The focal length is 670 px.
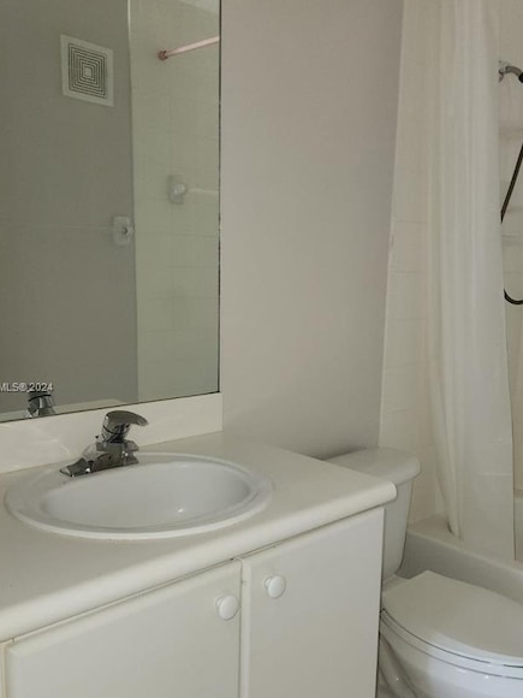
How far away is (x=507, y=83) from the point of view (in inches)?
88.9

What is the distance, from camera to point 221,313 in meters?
1.60

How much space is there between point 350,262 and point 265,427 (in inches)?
20.8

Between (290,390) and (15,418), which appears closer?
(15,418)

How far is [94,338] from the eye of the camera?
1438 mm

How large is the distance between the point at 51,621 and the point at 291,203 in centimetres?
118

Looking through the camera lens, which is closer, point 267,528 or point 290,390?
point 267,528

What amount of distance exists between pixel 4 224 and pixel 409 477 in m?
1.15

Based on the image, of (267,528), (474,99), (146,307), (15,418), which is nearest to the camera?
(267,528)

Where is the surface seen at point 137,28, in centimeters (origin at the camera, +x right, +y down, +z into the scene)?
(-26, -67, 144)

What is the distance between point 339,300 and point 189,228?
1.70 ft

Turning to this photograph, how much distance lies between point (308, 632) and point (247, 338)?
29.0 inches

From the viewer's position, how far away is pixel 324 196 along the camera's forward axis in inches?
70.1

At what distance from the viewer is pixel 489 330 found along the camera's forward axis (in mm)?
1909

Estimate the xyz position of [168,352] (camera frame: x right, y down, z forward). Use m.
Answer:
(-0.21, 0.01, 1.54)

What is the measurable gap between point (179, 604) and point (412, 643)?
32.7 inches

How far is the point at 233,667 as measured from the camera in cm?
103

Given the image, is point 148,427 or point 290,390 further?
point 290,390

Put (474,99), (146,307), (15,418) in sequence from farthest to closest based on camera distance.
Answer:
(474,99) → (146,307) → (15,418)

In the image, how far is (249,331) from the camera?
1656 mm

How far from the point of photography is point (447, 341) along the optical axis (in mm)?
1933

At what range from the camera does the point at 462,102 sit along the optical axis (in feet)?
6.09

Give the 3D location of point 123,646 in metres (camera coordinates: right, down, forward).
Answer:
(-0.19, 0.40, 0.88)
